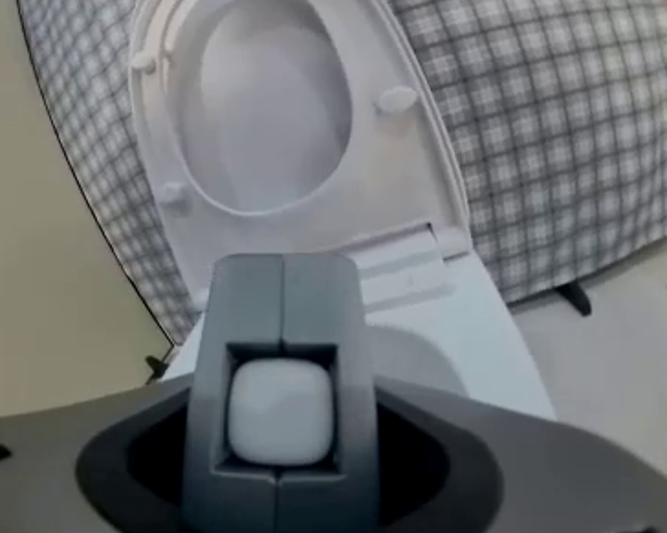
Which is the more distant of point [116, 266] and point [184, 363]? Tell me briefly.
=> I'd go with point [116, 266].
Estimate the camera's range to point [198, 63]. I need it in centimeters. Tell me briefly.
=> Maybe 29.5 centimetres.
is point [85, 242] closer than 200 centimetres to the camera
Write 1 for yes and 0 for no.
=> 1
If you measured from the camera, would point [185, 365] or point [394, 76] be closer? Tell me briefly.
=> Point [394, 76].
